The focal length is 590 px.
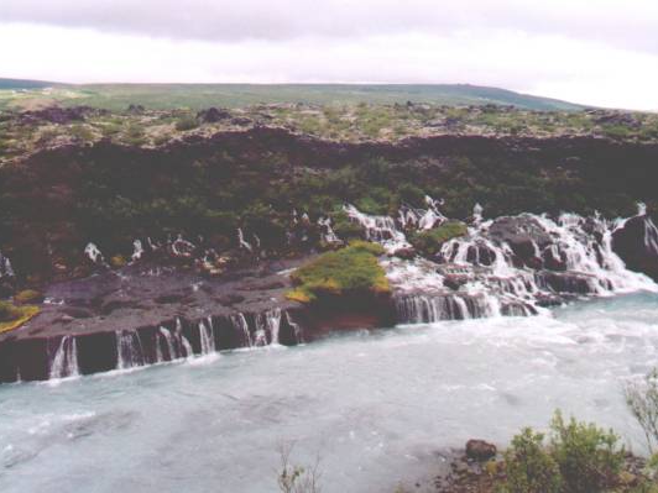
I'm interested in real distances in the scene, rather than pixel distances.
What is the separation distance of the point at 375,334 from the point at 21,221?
24457mm

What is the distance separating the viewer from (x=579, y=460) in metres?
13.7

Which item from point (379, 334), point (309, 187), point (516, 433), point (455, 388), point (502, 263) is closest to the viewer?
point (516, 433)

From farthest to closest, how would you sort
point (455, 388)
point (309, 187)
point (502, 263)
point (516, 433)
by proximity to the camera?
1. point (309, 187)
2. point (502, 263)
3. point (455, 388)
4. point (516, 433)

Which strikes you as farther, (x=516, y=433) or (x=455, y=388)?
(x=455, y=388)

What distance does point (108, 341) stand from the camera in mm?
28925

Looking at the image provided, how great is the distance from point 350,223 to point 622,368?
23609mm

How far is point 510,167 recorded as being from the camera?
5306 cm

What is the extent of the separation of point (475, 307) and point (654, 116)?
4931 cm

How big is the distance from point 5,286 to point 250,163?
21173mm

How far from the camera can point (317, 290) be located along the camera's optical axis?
112 feet

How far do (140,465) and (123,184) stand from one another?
28.4 meters

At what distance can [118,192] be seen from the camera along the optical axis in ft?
143

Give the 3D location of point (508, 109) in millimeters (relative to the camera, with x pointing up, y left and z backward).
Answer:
(17861, -23418, -75739)

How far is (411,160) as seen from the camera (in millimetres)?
53637

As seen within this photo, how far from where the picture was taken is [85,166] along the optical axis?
43.5 meters

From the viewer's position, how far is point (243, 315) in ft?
103

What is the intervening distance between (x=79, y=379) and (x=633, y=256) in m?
38.3

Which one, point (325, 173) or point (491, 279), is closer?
point (491, 279)

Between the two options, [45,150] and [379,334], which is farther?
[45,150]

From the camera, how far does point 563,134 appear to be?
179 ft

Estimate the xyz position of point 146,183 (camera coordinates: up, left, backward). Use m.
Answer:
(4.81, 13.89, -45.09)

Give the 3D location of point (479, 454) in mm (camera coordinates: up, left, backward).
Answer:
(-6812, -4929, -19115)
